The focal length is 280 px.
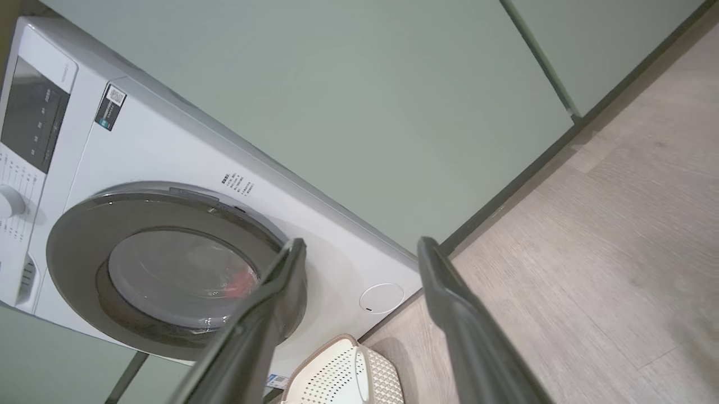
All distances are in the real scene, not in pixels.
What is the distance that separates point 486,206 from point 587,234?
19.6 cm

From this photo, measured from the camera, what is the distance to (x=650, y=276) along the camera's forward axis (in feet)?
1.332

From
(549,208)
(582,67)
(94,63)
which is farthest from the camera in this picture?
(549,208)

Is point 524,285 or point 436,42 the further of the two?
point 524,285

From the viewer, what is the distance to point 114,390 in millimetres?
809

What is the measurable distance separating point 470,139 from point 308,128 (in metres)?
0.311

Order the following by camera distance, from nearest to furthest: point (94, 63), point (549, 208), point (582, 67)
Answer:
point (94, 63) < point (582, 67) < point (549, 208)

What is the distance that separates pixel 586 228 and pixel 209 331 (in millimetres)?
871

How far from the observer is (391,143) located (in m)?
0.512

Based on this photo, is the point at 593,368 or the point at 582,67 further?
the point at 582,67

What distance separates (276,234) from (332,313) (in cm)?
28.8

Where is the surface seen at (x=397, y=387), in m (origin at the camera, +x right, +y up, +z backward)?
(0.083, -0.370, -0.624)

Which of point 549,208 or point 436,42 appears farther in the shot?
point 549,208

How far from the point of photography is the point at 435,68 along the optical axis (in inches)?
17.94

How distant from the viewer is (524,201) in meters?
0.658

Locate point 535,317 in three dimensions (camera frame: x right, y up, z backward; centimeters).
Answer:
(32.6, -17.2, -50.9)

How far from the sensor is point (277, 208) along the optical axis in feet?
1.743

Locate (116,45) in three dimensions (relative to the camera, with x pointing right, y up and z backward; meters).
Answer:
(-0.348, 0.258, -0.369)

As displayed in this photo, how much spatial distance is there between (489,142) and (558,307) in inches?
13.16

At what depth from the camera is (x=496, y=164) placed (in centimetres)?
57.0

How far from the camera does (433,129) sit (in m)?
0.511

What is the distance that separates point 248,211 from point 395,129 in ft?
1.054

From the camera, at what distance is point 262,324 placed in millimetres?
75
